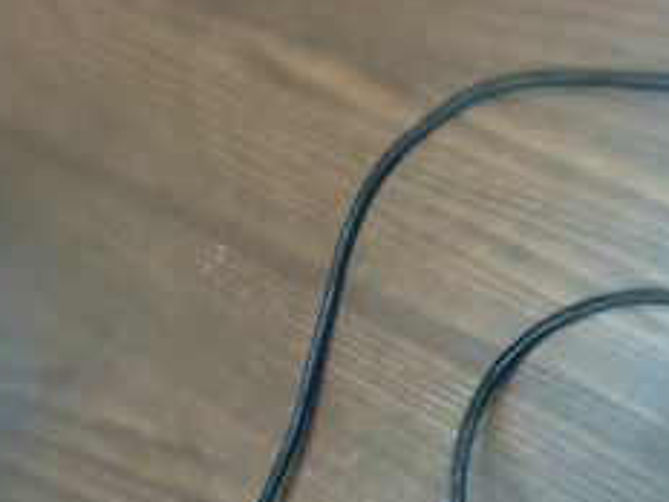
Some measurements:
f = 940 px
Q: Along the viewing direction, how far away is point (537, 1) in cm?
A: ~31.2 centimeters
Q: Measure the straight-line distance from point (402, 235) to point (465, 188). Answer in cm.
A: ~2.9 centimeters
Q: Camera-to-point (532, 261) range in cm?
A: ~30.8 centimeters
Q: Work out how far point (537, 1) is from point (532, 261). Answer in cm.
A: ~8.5 centimeters
Q: Distance from point (151, 64) to point (209, 50) in cm?
A: ~3.1 centimeters
Q: Is point (209, 50) less than 78 centimeters away from where the picture was taken?
A: Yep
Q: How far away does point (402, 235) sit from the point where this was shot in cm?
A: ~33.4 centimeters
